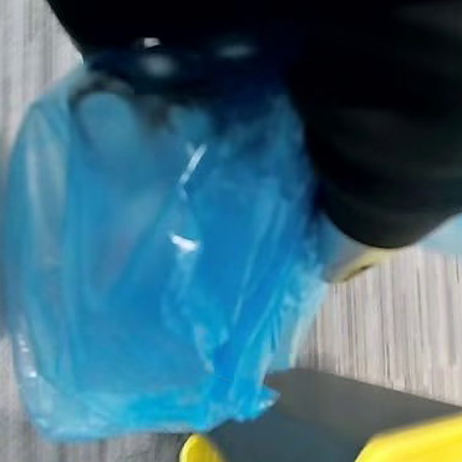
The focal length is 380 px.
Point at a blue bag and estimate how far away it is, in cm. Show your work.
Location: (166, 284)
Opposite edges: (5, 259), (316, 235)
Apparent size = sqrt((316 - 5)^2 + (259 - 235)^2) = 312 px
Physical size ≈ 6.2 cm
Distance from the camera = focal length * physical size / apparent size = 380 * 6.2 / 312 = 7.6 cm
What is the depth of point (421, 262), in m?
0.98
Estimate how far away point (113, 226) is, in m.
0.08
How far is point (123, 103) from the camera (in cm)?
7.6
